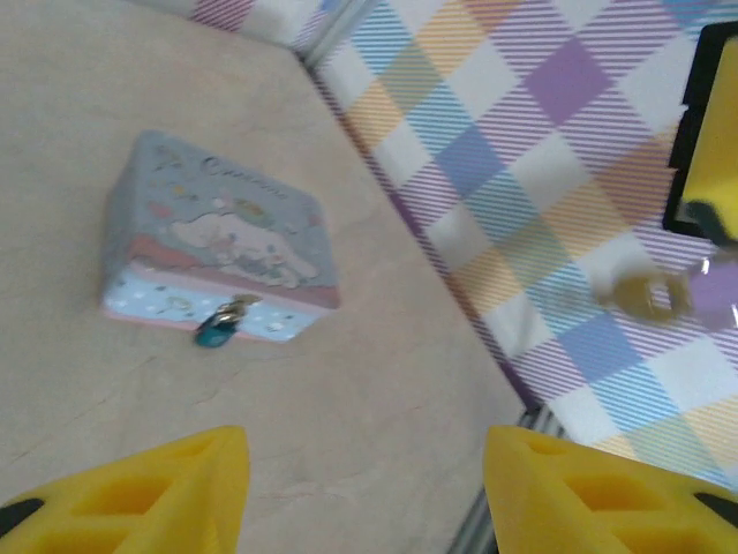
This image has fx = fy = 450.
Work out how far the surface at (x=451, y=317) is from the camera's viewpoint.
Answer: ~676 millimetres.
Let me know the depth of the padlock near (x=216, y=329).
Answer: ~352 millimetres.
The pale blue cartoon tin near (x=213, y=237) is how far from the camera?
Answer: ~333 millimetres.
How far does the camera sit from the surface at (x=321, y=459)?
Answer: ~387 millimetres.
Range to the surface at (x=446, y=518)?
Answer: ~453 millimetres.
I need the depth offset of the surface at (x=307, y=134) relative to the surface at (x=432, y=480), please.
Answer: ~200 millimetres.
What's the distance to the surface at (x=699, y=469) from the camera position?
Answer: ~652 millimetres.
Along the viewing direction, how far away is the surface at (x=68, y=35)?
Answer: ~443 millimetres.
